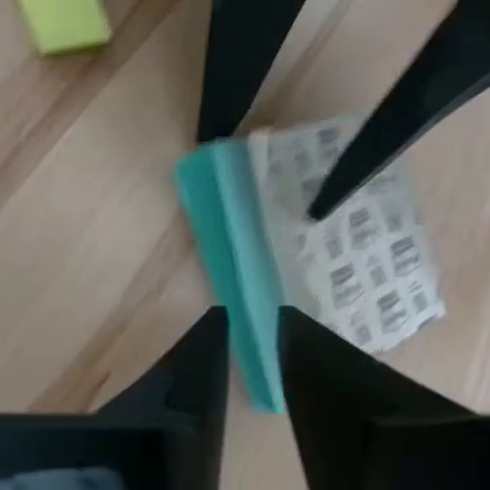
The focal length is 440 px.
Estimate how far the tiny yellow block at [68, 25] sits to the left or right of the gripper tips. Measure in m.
left 0.048 metres
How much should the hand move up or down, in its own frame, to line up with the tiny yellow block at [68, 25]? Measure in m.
up 0.070 metres
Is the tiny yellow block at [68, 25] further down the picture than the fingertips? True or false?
false
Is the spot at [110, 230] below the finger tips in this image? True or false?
false
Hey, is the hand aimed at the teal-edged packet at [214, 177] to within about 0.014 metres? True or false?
false
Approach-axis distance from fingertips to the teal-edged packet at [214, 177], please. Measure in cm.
2.6 centimetres
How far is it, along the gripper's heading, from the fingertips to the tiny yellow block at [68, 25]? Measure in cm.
3.4 centimetres
